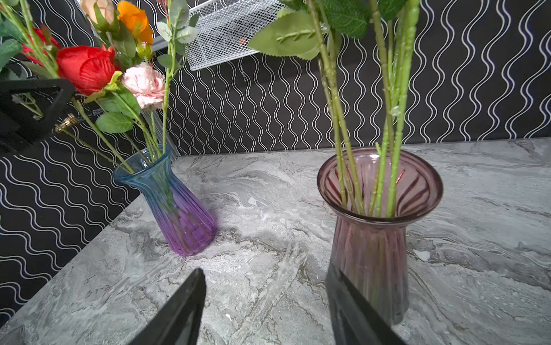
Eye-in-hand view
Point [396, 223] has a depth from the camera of 13.9 cm.
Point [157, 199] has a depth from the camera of 36.0 cm.
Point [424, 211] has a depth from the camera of 14.1 cm.
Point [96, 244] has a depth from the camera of 54.8 cm.
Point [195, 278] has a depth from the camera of 8.4 cm.
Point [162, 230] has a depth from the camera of 39.8 cm.
